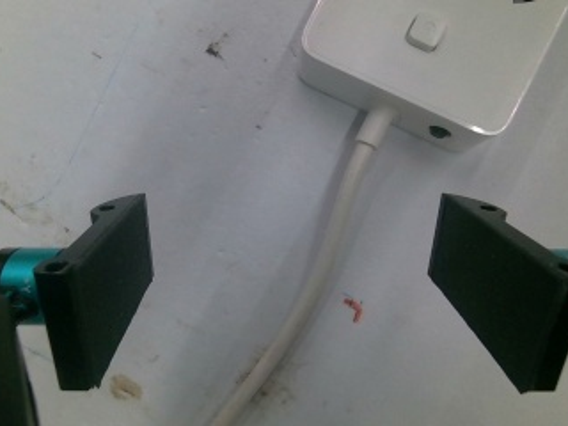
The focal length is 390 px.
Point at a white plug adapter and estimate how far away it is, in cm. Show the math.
Location: (435, 57)
Endpoints: (300, 75), (533, 75)
Apparent size = 533 - 300 = 233 px
True size: about 8.8 cm
Distance = focal length * true size / apparent size = 390 * 8.8 / 233 = 14.7 cm
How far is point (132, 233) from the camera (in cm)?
9.7
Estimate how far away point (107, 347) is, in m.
0.081
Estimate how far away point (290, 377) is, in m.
0.170
